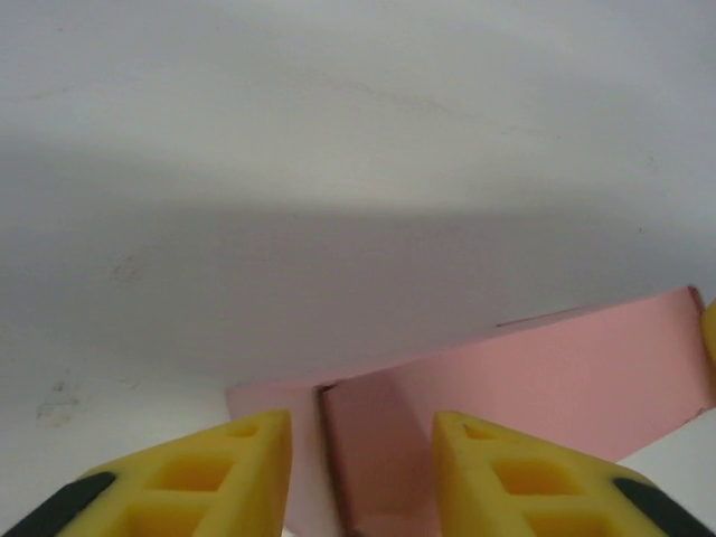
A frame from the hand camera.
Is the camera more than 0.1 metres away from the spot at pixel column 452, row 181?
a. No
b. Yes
b
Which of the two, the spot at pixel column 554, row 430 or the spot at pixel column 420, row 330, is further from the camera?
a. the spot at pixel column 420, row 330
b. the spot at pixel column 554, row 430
a
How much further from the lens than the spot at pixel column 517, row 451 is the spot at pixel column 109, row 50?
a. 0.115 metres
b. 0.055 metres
a
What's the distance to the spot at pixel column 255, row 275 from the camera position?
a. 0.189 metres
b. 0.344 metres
a
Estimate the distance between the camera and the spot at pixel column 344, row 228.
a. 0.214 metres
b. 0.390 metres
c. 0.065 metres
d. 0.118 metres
a
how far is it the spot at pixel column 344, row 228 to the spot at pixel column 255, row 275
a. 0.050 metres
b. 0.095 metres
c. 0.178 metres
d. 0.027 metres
a
